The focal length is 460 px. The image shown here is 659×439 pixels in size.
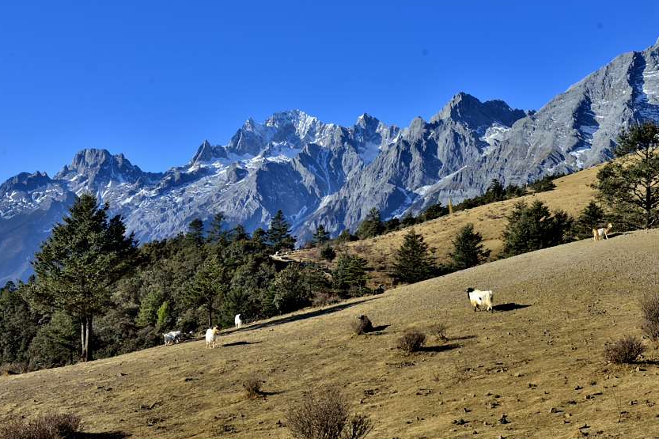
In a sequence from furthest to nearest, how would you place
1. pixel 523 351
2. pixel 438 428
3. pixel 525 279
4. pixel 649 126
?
pixel 649 126, pixel 525 279, pixel 523 351, pixel 438 428

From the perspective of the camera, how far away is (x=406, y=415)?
11598mm

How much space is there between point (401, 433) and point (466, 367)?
4.73m

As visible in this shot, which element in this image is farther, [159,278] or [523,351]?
[159,278]

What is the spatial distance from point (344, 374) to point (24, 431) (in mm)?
9265

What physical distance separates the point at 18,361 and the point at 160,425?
59.1m

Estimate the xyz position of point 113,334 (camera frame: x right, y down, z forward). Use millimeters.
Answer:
(-26767, 14285, 57641)

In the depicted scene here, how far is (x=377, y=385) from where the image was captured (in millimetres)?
14377

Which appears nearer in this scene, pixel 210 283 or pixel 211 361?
pixel 211 361

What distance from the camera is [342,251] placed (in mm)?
76280

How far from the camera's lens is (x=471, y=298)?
2262 centimetres

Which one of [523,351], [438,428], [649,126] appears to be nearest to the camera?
[438,428]

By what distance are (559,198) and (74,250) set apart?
2856 inches

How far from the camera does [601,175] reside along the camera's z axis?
41615 millimetres

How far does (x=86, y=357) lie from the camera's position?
35.4 meters

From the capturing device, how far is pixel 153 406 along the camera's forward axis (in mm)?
15880

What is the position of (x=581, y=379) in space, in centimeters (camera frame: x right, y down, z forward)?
(649, 413, 1175)

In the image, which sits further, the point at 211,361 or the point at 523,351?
the point at 211,361

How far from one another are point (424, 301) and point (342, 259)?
29.6 meters

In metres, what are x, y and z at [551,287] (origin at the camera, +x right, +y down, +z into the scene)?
(11.39, 3.50, 23.42)

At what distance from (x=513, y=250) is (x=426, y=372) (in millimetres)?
40369

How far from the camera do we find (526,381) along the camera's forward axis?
40.5 feet

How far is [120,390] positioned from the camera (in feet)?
61.3
